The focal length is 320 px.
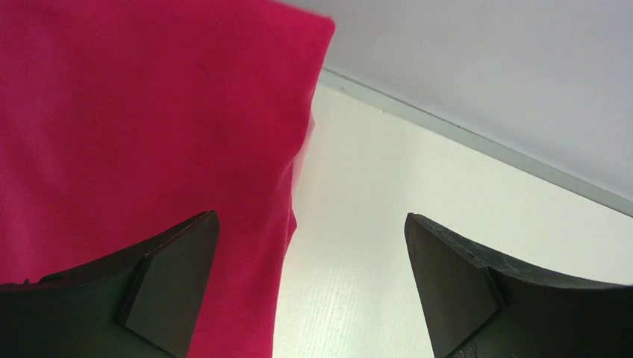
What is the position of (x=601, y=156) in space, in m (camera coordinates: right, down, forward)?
(0.305, -0.024, 0.341)

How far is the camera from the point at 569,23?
0.199 metres

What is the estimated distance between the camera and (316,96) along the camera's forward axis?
1.015 ft

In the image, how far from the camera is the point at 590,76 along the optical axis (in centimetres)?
23.8

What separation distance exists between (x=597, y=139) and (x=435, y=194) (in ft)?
0.527

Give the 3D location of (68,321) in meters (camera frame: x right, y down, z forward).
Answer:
(-0.046, 0.027, 0.059)

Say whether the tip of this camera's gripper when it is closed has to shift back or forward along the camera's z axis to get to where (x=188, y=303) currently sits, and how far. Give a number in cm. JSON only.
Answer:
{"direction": "back", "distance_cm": 3.4}

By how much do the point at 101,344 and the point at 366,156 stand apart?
27.7 cm

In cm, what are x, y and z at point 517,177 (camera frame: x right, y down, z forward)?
(24.6, -0.2, 39.1)

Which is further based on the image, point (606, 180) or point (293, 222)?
point (606, 180)

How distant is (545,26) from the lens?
20.4 centimetres

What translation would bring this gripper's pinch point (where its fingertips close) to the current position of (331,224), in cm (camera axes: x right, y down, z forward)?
(1.8, 2.4, 15.6)

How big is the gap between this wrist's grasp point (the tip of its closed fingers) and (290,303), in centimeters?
17.0

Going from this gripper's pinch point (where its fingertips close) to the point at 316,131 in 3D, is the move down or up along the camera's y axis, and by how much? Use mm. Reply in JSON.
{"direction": "up", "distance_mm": 64}

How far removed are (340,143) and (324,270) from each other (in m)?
0.121

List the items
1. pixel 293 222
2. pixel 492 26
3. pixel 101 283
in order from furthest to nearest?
pixel 293 222 → pixel 492 26 → pixel 101 283

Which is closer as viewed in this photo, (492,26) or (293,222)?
(492,26)

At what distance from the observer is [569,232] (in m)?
0.411

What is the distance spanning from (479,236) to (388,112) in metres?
0.176

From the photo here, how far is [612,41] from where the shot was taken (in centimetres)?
20.7

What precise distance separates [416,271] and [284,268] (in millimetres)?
176

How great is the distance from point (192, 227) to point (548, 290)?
0.107m

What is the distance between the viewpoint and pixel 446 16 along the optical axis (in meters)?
0.213

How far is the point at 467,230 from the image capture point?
35.8cm

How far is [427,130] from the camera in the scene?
0.348 meters

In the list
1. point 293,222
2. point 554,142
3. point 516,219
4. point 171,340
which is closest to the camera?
point 171,340

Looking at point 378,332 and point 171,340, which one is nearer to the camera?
point 171,340
